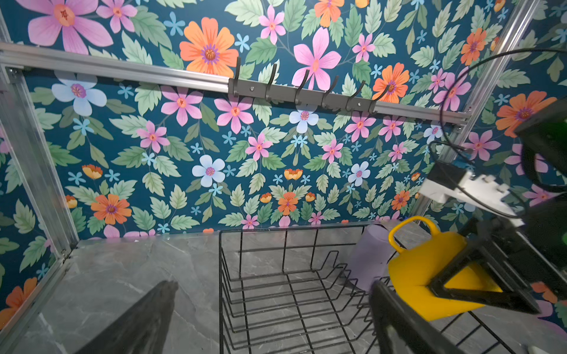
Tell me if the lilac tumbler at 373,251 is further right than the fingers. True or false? True
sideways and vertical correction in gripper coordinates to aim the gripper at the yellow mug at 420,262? It's 19.7 cm right and 11.9 cm down in the gripper's frame.
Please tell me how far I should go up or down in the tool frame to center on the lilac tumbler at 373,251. Go 24.1 cm down.
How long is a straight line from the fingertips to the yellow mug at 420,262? 26.0 cm from the fingertips.
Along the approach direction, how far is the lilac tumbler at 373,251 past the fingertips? 25.8 cm.
